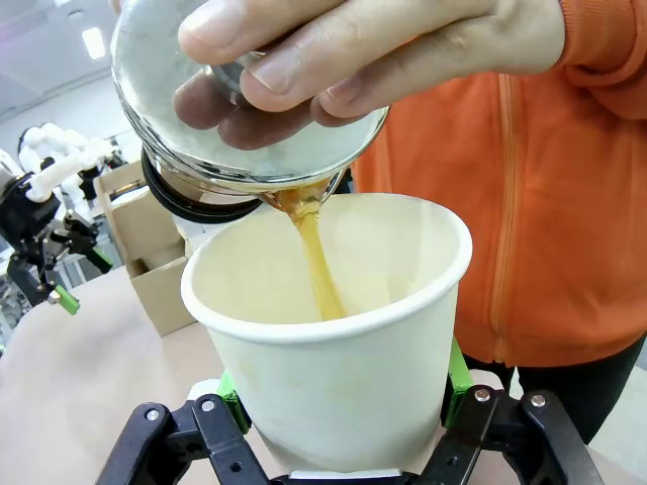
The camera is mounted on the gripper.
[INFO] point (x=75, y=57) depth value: 137.1 inches
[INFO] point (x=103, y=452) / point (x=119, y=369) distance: 5.6 inches
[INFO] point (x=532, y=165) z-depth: 9.0 inches
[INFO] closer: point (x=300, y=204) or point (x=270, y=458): Point (x=300, y=204)
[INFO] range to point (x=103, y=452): 10.8 inches
